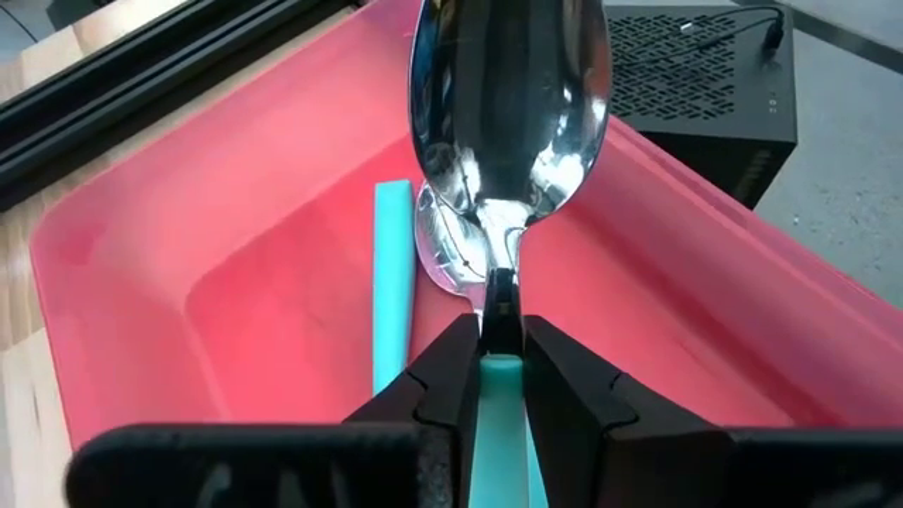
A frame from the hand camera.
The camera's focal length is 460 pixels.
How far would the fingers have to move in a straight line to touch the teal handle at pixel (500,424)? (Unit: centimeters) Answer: Close to 2.1 centimeters.
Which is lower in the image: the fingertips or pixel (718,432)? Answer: Pixel (718,432) is lower in the image.
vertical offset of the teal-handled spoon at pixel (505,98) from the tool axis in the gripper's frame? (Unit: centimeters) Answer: The gripper should go 5.3 centimeters up.
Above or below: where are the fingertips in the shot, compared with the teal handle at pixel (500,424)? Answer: In the shot, the fingertips are above the teal handle at pixel (500,424).
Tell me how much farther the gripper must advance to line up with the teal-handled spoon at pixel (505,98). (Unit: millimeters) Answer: Approximately 13 millimeters.
